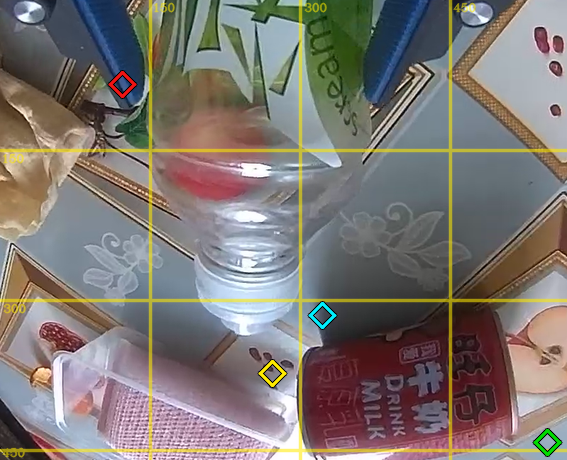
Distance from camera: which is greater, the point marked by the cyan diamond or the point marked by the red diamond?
The point marked by the cyan diamond

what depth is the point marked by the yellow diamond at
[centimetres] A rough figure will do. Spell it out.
Twenty-four centimetres

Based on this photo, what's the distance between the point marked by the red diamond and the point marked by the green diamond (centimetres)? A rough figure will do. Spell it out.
Thirty-two centimetres

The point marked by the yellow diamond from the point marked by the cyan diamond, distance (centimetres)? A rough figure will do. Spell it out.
Six centimetres

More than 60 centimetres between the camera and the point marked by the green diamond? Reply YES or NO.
NO

